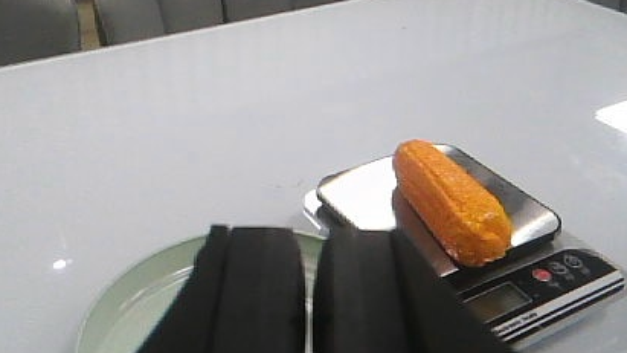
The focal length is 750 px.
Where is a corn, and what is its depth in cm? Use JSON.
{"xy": [459, 211], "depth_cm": 47.4}
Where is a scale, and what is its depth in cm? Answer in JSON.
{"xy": [548, 280], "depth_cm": 49.6}
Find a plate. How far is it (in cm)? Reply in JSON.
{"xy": [131, 306], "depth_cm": 48.1}
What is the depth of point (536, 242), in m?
0.517
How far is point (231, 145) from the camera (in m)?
0.707
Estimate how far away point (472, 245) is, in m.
0.465
